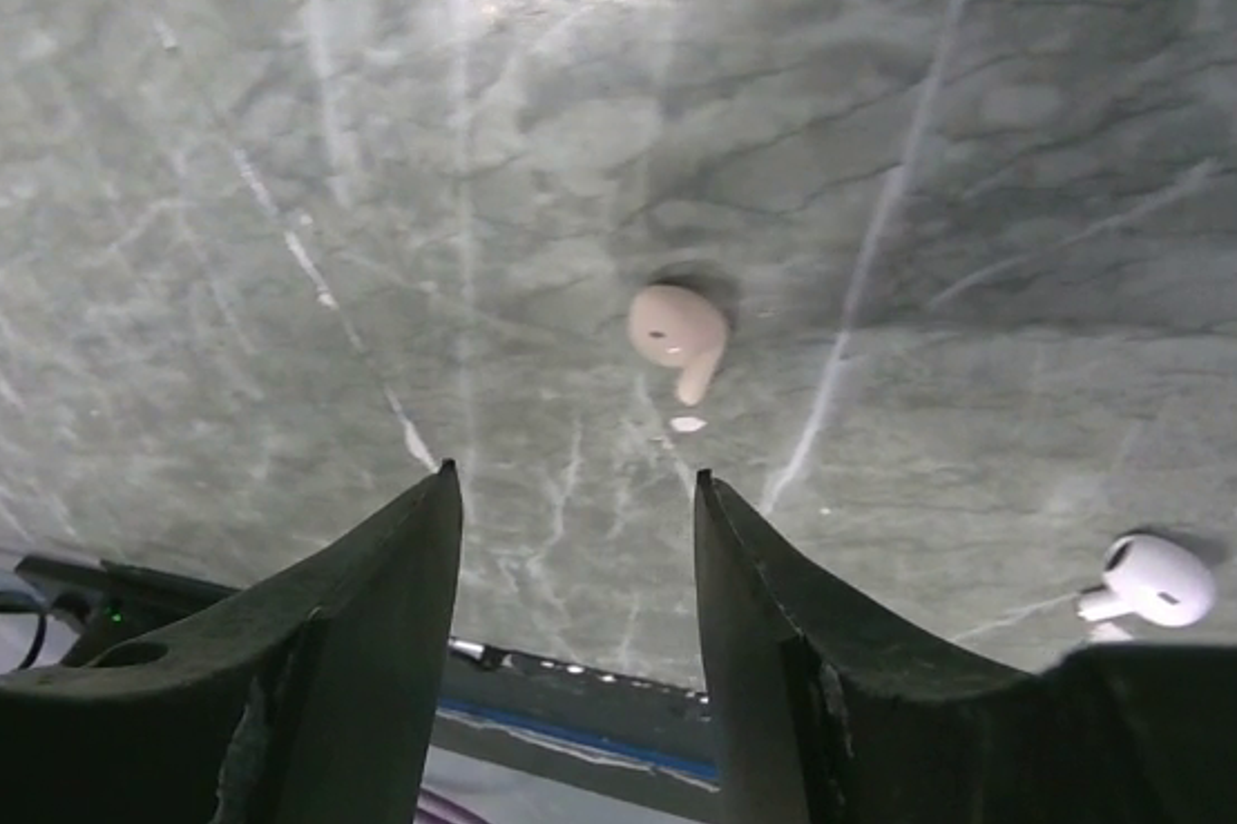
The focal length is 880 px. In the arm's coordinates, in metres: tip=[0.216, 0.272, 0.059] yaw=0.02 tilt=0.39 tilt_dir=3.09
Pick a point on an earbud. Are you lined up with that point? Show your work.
Earbud: pixel (675, 329)
Where the gripper would land: (653, 343)
Offset right in the picture ≈ 0.004 m
Offset up in the picture ≈ 0.004 m
Picture right, in the arm's axes = (cos(yaw), sin(yaw)) = (cos(0.02), sin(0.02)) = (1.000, 0.020)
Picture up, in the arm's axes = (-sin(yaw), cos(yaw)) = (-0.020, 1.000)
Move = offset right × picture right + offset up × picture up = 0.004 × (1.000, 0.020) + 0.004 × (-0.020, 1.000) = (0.004, 0.004) m
Target = tip + move = (0.216, 0.272) + (0.004, 0.004) = (0.220, 0.276) m
Length of the move = √(0.004² + 0.004²) = 0.006 m
Lined up (within 0.02 m)? 0.006 < 0.02, so yes
